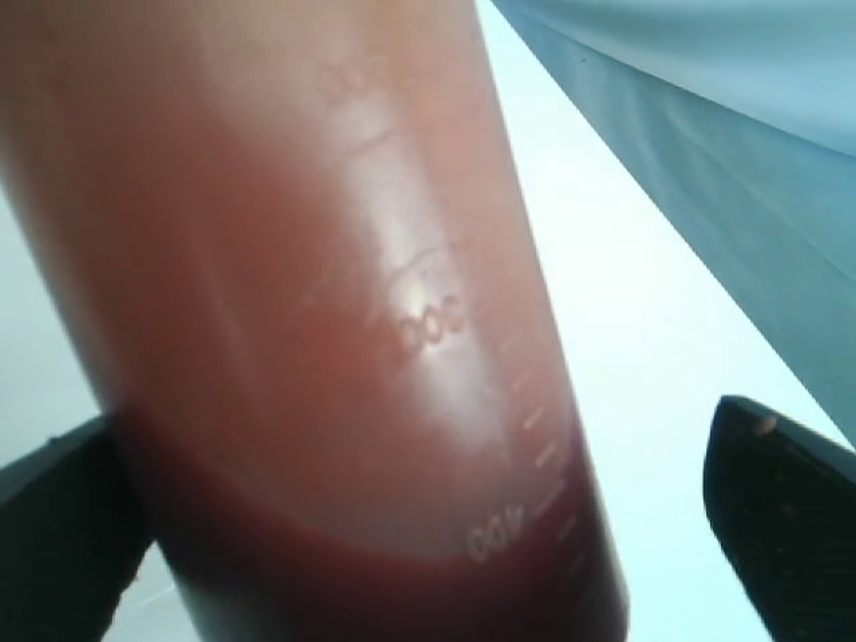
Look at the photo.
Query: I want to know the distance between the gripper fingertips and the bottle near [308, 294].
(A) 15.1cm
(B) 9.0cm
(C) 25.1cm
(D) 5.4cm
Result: D
